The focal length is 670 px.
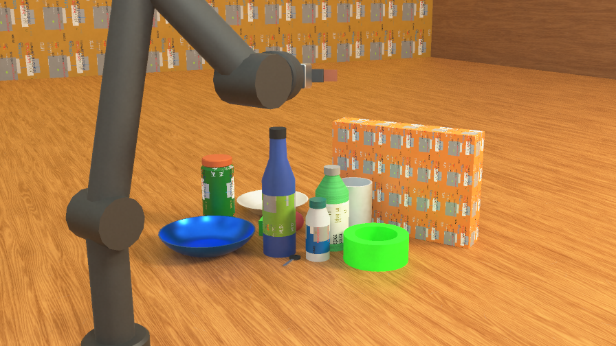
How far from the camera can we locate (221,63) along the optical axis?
792mm

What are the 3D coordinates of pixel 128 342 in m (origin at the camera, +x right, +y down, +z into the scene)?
(-0.225, 0.213, 0.846)

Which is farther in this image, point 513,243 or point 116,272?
point 513,243

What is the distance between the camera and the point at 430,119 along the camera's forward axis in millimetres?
2539

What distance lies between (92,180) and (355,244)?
49.8cm

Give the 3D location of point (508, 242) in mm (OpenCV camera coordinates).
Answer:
(380, 132, 1277)

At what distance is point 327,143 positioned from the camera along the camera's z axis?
7.046 feet

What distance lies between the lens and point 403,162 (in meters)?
1.276

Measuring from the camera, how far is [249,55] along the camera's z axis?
79.5cm

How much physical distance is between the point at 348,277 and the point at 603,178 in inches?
36.08

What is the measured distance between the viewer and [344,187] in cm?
122.5

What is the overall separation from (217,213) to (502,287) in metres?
0.573

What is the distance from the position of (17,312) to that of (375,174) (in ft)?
2.217

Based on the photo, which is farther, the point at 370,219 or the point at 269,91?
the point at 370,219

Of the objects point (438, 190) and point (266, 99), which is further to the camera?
point (438, 190)

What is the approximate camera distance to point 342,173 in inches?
53.32

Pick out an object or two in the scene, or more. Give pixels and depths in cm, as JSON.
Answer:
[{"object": "jar", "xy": [218, 185], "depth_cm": 133.8}, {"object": "bowl", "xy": [207, 235], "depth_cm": 130.2}, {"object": "bottle", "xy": [317, 231], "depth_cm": 117.5}]

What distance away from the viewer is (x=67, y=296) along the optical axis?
3.467ft
